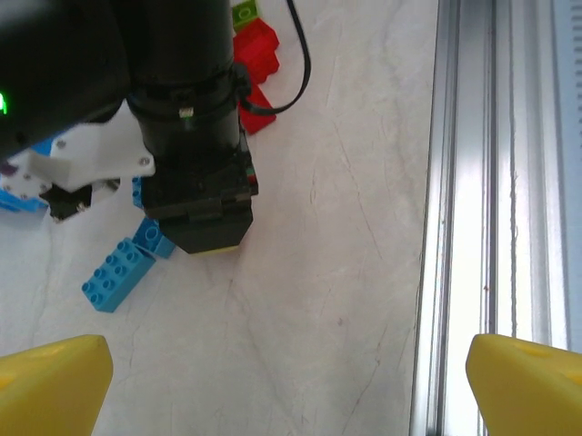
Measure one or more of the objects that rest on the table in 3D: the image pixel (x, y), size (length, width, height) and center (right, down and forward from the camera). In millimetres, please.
- blue toy brick: [125, 267]; [64, 33, 24]; [-156, 53, 324] mm

